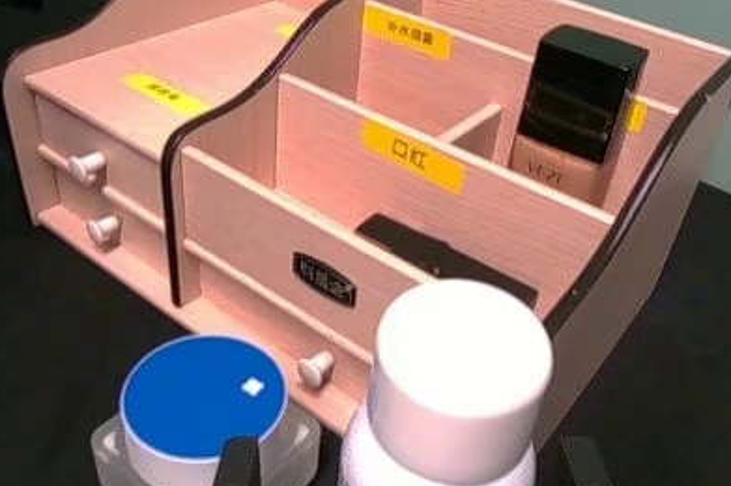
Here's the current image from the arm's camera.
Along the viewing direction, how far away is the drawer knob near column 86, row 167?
0.33 meters
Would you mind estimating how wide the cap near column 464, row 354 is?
0.03 meters
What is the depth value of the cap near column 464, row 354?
0.14 meters
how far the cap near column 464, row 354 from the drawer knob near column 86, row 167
0.24 meters
